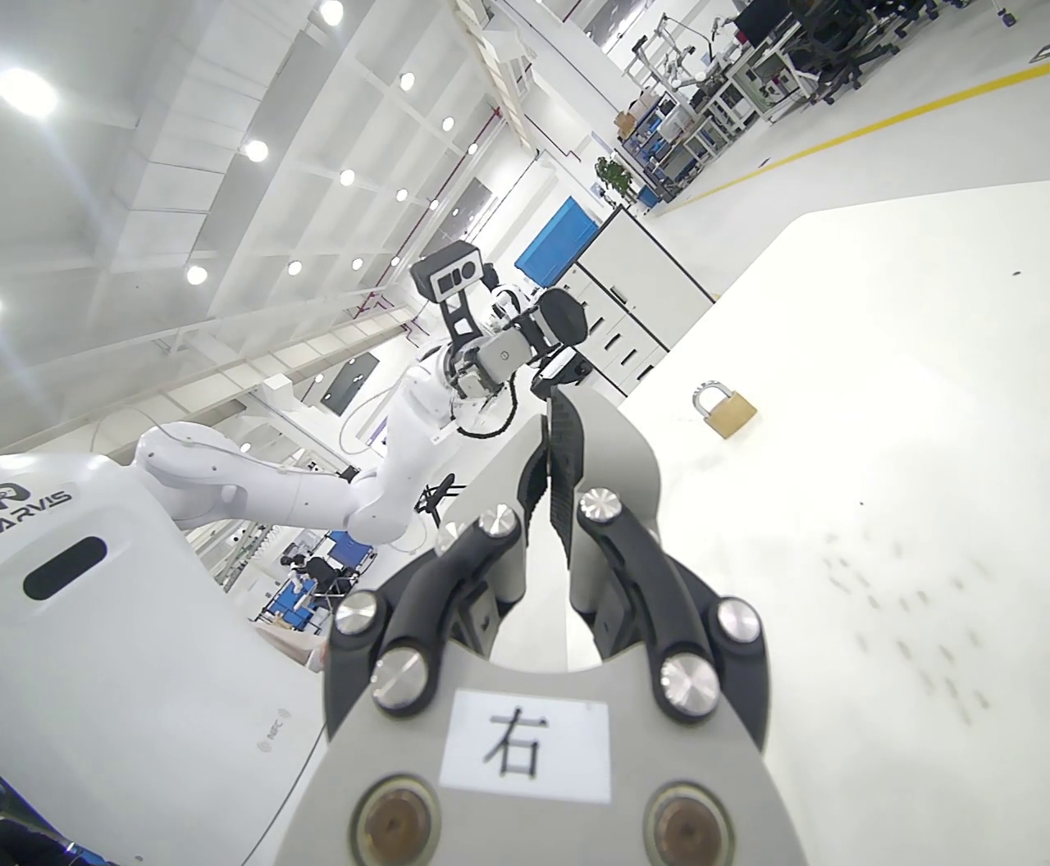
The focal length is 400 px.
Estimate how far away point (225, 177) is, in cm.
326.5
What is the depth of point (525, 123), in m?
5.63
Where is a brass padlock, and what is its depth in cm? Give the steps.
Position in the image: (731, 413)
Opposite edges: (705, 422), (735, 392)
Size in the image = sqrt((735 - 705)^2 + (422 - 392)^2) = 42 px
Real size ≈ 4.2 cm
Distance from the camera = focal length * real size / size in the image = 400 * 4.2 / 42 = 40.0 cm
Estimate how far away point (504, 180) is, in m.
5.96
